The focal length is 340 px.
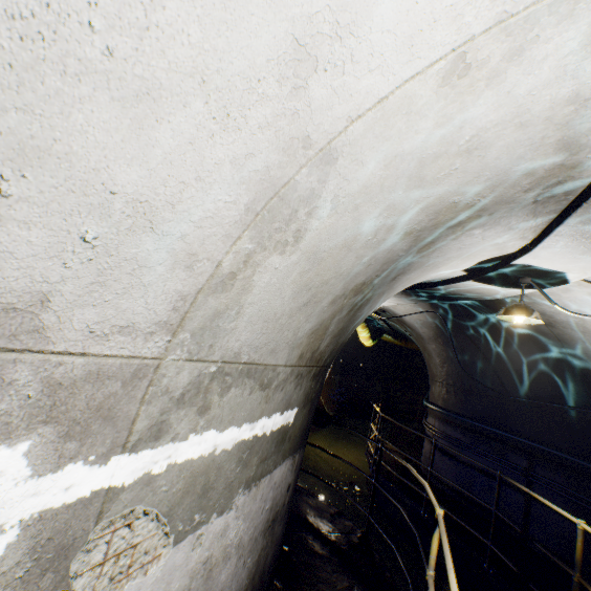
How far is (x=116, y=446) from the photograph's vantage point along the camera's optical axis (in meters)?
1.28

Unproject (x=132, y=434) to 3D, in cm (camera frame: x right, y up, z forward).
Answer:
(-64, -54, 133)

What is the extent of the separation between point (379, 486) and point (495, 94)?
4831mm

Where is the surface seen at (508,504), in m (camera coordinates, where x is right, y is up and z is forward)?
(3.83, -3.75, 5.94)

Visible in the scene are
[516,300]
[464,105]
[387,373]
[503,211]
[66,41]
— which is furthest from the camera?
[387,373]

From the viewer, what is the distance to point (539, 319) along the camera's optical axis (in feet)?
12.0

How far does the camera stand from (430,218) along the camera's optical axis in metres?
2.27

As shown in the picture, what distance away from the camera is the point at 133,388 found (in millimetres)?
1262

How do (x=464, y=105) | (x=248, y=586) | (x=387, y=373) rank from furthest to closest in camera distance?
1. (x=387, y=373)
2. (x=248, y=586)
3. (x=464, y=105)

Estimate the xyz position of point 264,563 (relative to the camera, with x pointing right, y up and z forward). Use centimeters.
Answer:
(-28, -245, 308)

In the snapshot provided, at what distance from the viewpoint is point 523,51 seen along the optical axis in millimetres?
1223

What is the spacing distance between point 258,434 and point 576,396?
17.8 feet

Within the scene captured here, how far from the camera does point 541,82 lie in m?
1.38

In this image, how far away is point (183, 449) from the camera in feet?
5.39

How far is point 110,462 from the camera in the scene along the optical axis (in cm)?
127

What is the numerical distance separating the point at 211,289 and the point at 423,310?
6.74 meters

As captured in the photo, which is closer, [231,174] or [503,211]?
[231,174]

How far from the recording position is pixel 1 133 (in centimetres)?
65

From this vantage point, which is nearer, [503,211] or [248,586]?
[503,211]

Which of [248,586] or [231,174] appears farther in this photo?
[248,586]

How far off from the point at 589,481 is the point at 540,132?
5.71 m

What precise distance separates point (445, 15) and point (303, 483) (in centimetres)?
939

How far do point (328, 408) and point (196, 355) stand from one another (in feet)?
41.3
